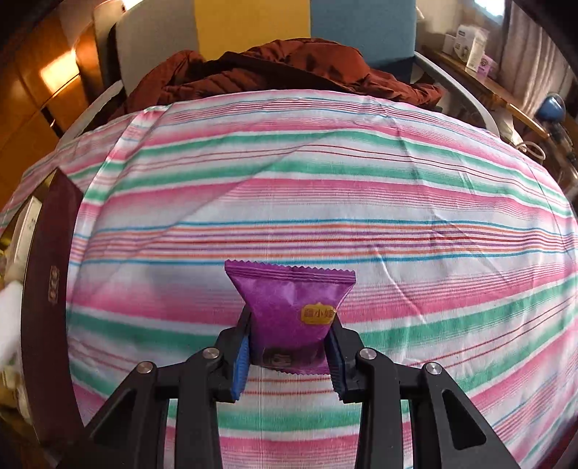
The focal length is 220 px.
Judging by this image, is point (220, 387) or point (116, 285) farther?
point (116, 285)

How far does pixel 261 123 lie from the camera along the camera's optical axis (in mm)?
211

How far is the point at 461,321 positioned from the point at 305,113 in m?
0.242

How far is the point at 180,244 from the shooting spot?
145 mm

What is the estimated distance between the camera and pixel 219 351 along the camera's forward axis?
7.7 centimetres

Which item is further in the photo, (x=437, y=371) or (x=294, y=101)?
(x=294, y=101)

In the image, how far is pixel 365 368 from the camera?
2.72 inches

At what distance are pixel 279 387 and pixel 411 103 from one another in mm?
459

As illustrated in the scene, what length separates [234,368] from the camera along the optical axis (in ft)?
0.227

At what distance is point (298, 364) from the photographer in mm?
90

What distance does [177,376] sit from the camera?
0.211ft

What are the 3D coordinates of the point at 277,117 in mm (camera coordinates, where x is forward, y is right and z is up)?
(218, -12, 126)

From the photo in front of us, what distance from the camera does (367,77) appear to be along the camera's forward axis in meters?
0.330

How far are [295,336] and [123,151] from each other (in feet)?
0.987

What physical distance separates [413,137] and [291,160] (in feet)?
0.482

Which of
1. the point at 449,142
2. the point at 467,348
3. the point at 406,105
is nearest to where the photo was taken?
the point at 467,348

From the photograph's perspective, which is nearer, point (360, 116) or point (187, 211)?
point (187, 211)

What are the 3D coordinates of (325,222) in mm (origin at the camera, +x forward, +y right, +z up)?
(153, 25, 8)

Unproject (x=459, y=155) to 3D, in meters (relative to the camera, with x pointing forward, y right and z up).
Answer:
(0.198, 0.201, 0.099)

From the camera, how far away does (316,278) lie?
0.094m

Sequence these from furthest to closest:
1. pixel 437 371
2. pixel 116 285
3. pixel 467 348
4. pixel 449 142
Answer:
pixel 449 142 → pixel 116 285 → pixel 467 348 → pixel 437 371

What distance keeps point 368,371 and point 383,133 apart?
0.222 metres

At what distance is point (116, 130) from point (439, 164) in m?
0.444
